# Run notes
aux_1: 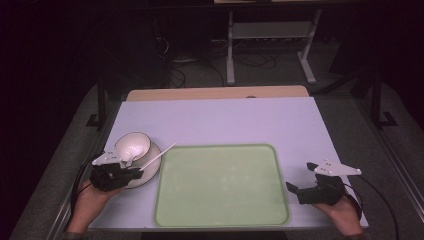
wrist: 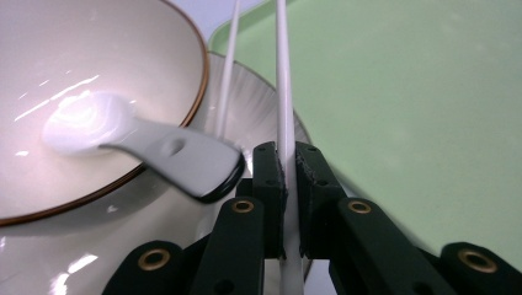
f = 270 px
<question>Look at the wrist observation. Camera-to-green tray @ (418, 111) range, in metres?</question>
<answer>It's roughly 0.197 meters from the lens.</answer>
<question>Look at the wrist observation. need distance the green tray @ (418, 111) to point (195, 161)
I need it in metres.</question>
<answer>0.190 meters or so.</answer>
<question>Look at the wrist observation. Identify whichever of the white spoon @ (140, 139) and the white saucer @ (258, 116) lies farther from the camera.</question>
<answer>The white saucer, it's more distant.</answer>
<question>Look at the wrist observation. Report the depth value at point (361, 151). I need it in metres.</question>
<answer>That's 0.176 meters.</answer>
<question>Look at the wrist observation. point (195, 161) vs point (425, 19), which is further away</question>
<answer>Point (425, 19), by depth.</answer>
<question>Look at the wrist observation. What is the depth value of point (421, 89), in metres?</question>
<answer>It's 0.208 meters away.</answer>
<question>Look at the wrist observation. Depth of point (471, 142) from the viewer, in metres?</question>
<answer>Looks like 0.188 meters.</answer>
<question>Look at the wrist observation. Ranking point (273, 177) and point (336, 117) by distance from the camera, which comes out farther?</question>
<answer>Point (336, 117), by depth.</answer>
